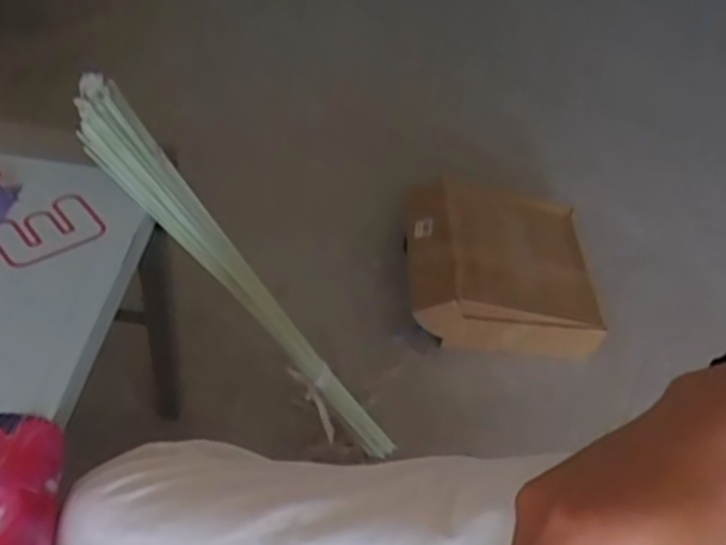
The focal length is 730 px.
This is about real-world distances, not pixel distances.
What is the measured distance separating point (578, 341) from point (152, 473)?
0.94 metres

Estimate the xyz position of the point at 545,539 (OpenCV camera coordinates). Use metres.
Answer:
(0.061, 0.090, 0.246)

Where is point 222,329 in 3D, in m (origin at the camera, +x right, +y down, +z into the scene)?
(-0.211, 0.085, 1.097)

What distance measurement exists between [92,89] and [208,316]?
46.0 centimetres

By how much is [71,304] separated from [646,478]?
1.699 ft

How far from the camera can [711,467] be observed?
0.26 metres

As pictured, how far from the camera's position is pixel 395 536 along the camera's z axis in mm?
427

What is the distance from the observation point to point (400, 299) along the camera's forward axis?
1352 millimetres

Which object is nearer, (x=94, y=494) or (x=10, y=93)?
(x=94, y=494)

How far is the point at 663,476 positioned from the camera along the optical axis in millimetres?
256

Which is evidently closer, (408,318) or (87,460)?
(87,460)

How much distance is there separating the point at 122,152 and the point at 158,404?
51.8cm

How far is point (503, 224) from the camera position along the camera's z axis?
4.939 ft

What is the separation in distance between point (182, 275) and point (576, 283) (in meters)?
0.74

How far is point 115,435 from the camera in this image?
1.11 meters

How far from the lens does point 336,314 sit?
1.31 meters

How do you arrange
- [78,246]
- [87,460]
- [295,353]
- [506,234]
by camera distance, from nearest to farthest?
[78,246], [295,353], [87,460], [506,234]

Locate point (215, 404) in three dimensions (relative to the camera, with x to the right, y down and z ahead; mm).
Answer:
(-248, 222, 1228)

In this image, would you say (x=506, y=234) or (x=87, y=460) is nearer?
(x=87, y=460)

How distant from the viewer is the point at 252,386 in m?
1.17

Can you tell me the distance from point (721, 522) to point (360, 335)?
1.08 m

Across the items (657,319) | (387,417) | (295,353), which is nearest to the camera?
(295,353)

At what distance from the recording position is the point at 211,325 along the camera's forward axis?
43.25 inches
